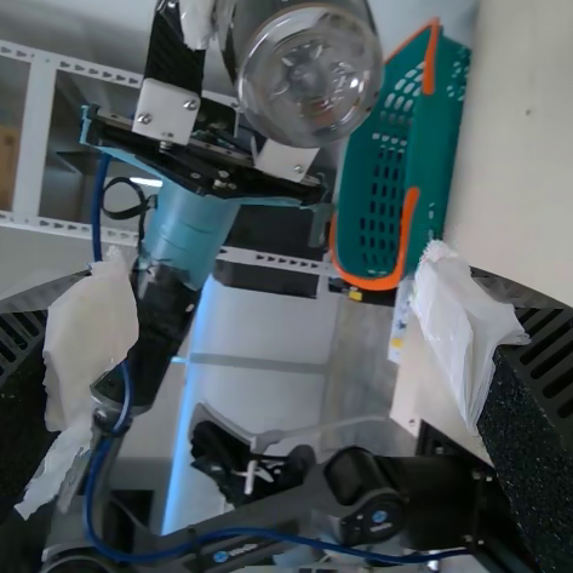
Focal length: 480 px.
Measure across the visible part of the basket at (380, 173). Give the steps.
Real span: about 38.7 cm
Opposite edges: (376, 290), (419, 29)
Span in pixels = sqrt((419 - 376)^2 + (290 - 29)^2) = 265 px
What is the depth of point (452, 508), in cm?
51.2
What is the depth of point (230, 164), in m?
0.319
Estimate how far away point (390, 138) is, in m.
0.872
